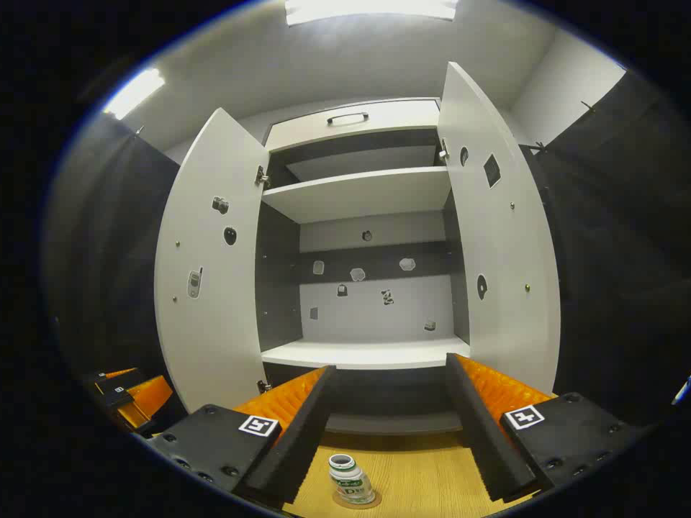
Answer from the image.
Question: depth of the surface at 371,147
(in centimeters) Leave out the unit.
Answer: 58.4

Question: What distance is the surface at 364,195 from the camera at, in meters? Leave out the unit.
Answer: 0.608

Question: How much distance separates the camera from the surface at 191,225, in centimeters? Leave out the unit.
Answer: 33.8

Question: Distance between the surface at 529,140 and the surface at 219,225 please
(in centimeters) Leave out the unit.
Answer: 231.6

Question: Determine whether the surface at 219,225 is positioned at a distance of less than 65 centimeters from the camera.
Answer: yes

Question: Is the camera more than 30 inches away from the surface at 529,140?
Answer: yes

